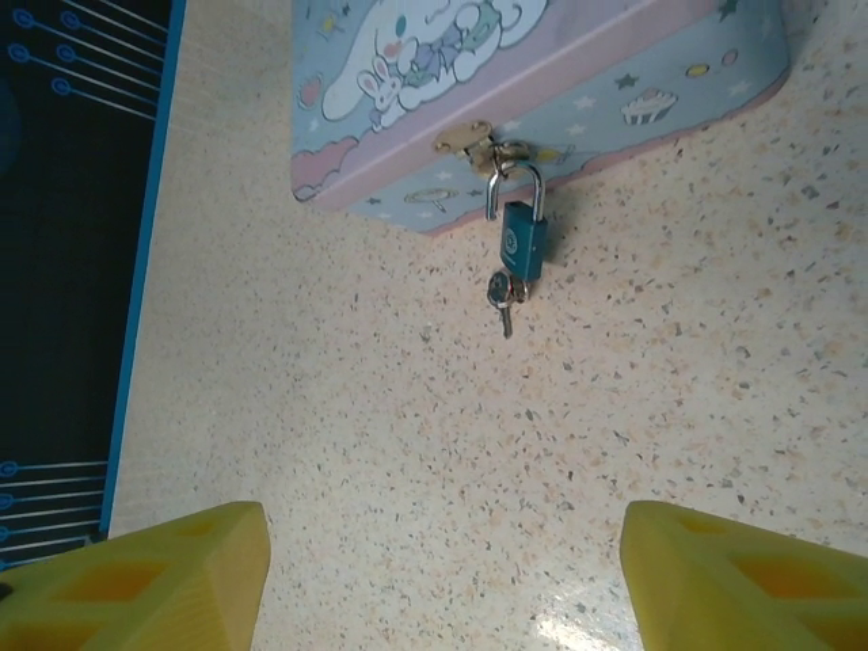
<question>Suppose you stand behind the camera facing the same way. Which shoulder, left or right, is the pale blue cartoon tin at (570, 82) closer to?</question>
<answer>right</answer>
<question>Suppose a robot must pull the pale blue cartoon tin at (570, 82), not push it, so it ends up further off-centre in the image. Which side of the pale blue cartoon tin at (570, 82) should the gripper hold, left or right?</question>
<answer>right</answer>
